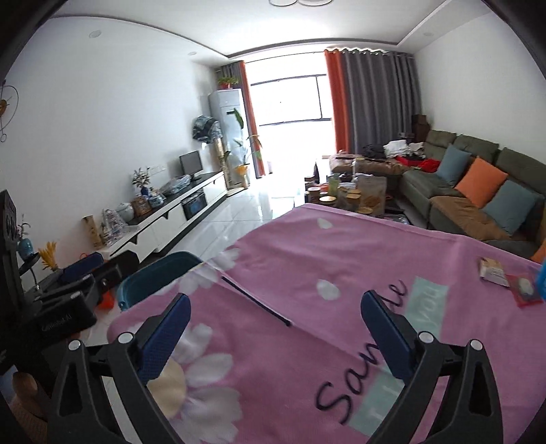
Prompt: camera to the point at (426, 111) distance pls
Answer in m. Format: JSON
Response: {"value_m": 2.3}

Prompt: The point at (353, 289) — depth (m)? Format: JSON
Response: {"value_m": 0.2}

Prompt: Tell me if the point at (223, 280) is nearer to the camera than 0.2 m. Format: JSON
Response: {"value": false}

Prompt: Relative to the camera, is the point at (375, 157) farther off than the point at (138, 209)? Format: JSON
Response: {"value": true}

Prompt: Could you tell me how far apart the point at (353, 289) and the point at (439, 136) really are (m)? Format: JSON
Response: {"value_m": 2.9}

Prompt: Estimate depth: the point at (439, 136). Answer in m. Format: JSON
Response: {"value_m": 1.8}

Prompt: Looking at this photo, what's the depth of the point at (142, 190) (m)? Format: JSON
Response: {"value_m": 1.8}

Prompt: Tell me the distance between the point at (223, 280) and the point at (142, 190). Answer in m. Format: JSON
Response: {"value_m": 2.1}

